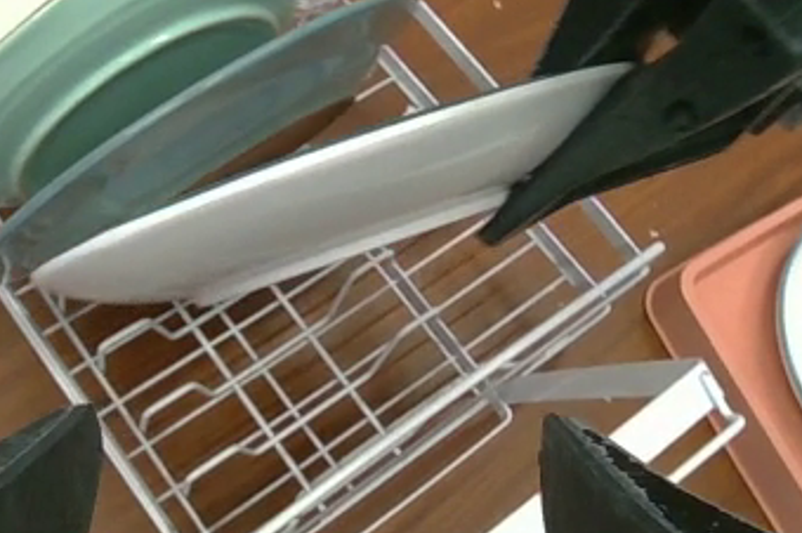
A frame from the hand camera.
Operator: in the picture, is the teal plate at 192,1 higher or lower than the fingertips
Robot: Higher
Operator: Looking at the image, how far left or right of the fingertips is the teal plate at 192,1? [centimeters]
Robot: 5.6 centimeters to the left
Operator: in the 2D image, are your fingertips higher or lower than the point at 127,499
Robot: Higher
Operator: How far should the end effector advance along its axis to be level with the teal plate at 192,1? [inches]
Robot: Approximately 9.0 inches
